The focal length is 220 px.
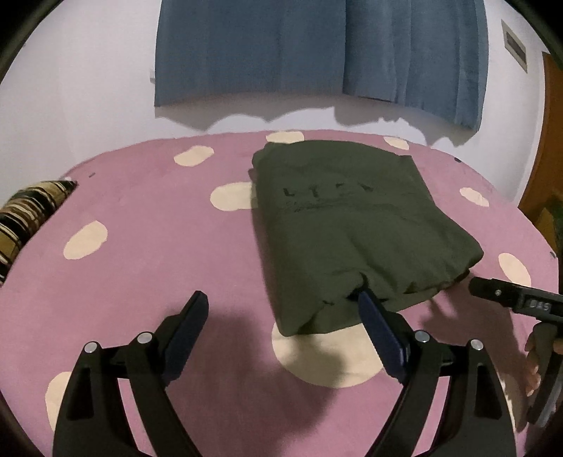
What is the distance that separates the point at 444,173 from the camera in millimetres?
480

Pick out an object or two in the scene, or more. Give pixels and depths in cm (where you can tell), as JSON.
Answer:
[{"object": "heavy blue pleated curtain", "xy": [317, 53], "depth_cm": 52.6}, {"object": "brown-and-cream striped cushion", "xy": [32, 211]}, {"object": "olive-green folded cotton garment", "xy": [352, 225], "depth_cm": 17.9}]

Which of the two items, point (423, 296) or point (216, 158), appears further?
point (216, 158)

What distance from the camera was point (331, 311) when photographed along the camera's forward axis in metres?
0.160

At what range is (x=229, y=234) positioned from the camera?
271mm

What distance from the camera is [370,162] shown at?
0.883 ft

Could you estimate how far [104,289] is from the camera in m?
0.187

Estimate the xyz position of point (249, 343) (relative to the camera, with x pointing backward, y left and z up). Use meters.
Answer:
(-0.161, 0.027, -0.089)

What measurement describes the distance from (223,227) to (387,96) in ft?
2.519

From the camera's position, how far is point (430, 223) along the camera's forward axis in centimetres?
19.2

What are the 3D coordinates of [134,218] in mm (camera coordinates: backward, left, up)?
(-298, 245, 29)

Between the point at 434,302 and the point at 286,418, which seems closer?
the point at 286,418

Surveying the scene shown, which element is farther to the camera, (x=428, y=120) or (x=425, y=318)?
(x=428, y=120)

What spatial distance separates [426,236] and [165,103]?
0.861 m

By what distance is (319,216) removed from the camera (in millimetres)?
188

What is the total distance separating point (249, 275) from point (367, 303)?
0.142 metres

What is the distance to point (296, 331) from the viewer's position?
6.41 inches

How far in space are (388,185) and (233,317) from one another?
227mm
